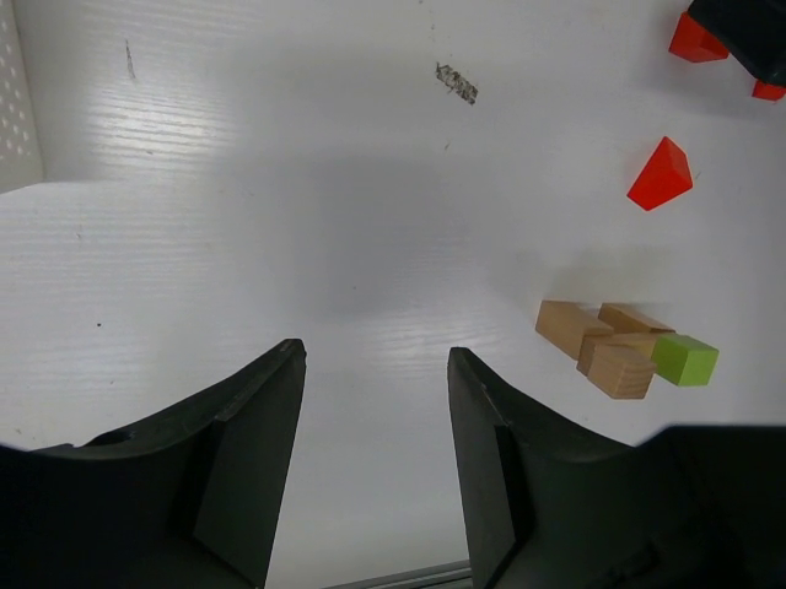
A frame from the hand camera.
Input: can u tell if the long tan wooden block located at (563, 324) is left or right of gripper
(A) left
(B) right
Output: (B) right
Input: Estimate the distance from the fingertips to the lime green block located at (685, 361).
(A) 13.5 centimetres
(B) 23.6 centimetres
Output: (B) 23.6 centimetres
Input: What's the along-axis gap between the gripper tips and the long tan wooden block located at (563, 324)?
(A) 6.5 centimetres
(B) 20.4 centimetres
(C) 11.5 centimetres
(D) 3.6 centimetres
Output: (C) 11.5 centimetres
